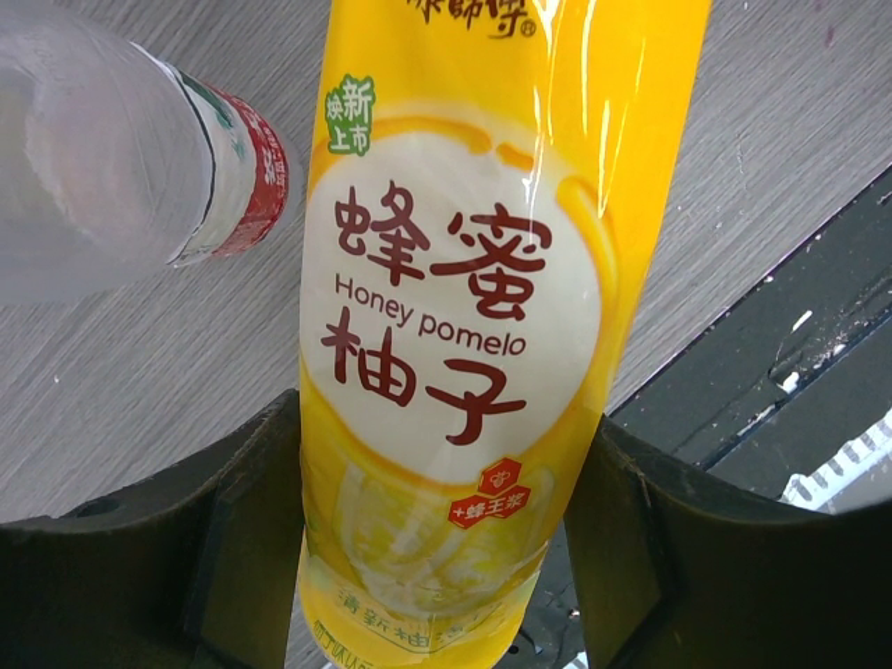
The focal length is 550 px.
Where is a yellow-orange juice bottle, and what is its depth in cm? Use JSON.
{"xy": [496, 140], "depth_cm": 6.6}
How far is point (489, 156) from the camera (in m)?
0.066
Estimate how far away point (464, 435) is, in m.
0.084
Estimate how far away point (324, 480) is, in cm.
10.2
